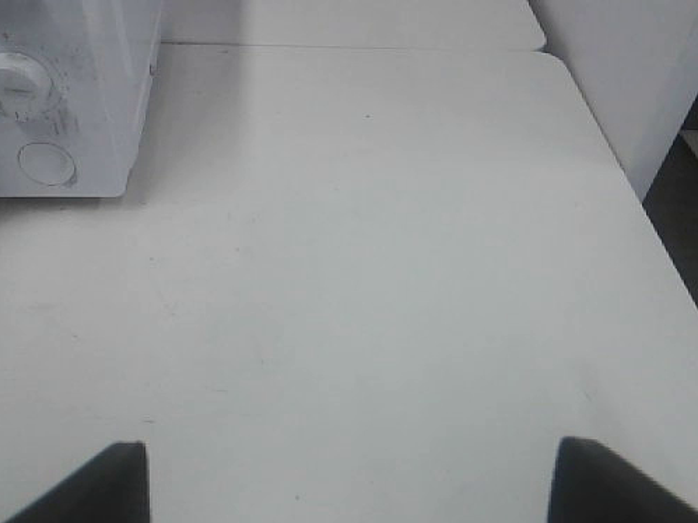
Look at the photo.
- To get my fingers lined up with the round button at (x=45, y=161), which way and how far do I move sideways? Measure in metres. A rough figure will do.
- 0.20m to the left
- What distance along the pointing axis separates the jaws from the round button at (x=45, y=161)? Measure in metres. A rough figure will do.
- Around 0.38m
